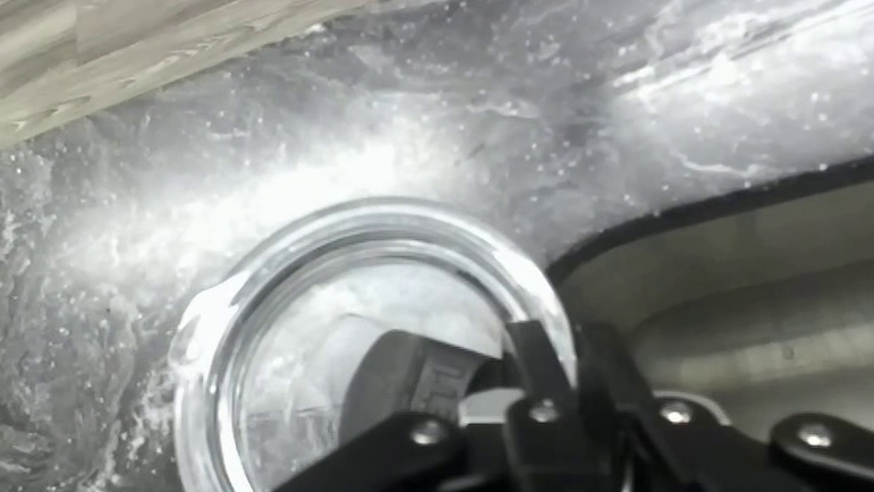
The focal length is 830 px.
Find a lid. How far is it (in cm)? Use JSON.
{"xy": [385, 264], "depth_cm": 21.1}
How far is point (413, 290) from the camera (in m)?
0.207
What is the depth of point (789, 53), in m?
0.187
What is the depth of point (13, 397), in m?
0.260
